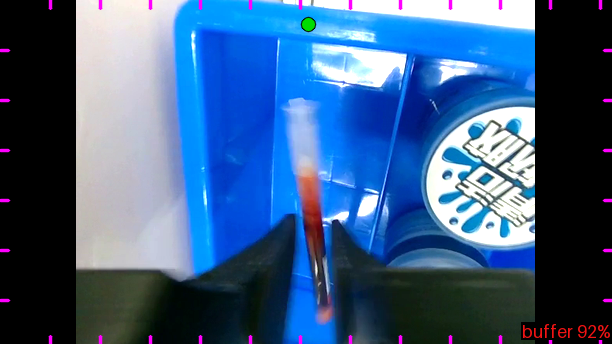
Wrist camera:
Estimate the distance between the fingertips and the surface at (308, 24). 8.6 cm
